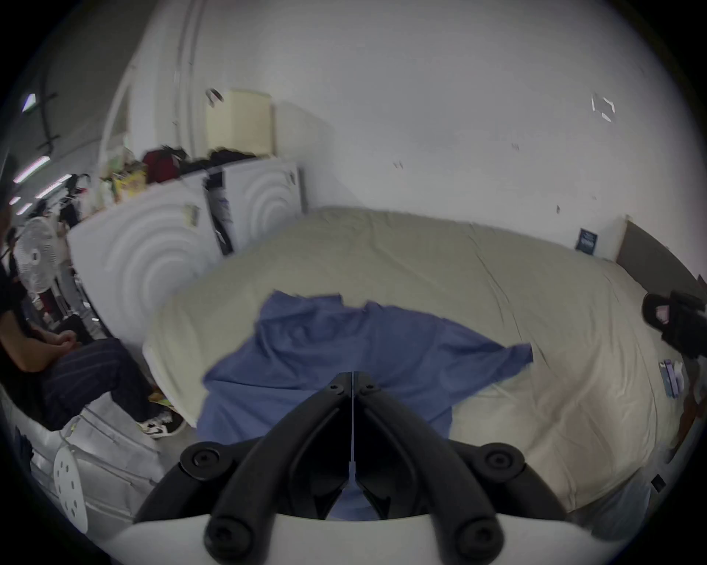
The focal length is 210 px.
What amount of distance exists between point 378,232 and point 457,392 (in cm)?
55.9

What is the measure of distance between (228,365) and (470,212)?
1232 millimetres

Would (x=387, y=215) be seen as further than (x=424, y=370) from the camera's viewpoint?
Yes

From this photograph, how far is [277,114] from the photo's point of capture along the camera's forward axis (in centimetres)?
101.5

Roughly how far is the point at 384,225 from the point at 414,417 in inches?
28.85

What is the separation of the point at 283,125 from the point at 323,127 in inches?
11.69

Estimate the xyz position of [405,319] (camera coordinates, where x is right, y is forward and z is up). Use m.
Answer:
(0.088, 0.349, -0.062)

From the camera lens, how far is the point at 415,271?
492mm

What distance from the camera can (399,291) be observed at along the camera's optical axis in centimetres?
43.4

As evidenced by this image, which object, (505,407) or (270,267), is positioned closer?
(505,407)

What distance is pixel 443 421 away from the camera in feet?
0.70

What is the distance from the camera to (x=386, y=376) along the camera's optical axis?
0.27 m

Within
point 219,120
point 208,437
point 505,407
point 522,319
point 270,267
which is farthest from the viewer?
point 219,120

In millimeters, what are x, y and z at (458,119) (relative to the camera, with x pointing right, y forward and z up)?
(532, 756, 828)

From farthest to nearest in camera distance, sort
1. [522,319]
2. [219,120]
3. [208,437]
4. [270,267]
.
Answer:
[219,120] → [270,267] → [522,319] → [208,437]

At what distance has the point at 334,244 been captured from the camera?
0.62 meters

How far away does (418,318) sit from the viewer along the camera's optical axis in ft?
1.15

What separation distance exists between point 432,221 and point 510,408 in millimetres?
735

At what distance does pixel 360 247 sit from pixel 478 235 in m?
0.47

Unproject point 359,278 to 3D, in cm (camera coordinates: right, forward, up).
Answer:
(1.3, 47.6, 1.1)

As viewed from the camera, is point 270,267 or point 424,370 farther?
point 270,267

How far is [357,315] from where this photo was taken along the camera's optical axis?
35.4cm

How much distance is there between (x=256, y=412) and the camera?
0.21m
